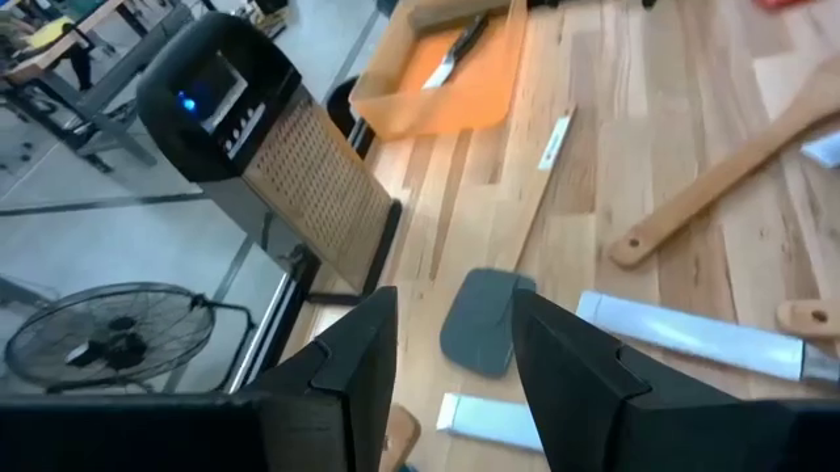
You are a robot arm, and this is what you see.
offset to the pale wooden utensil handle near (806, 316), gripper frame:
Right: 22 centimetres, down: 8 centimetres, forward: 13 centimetres
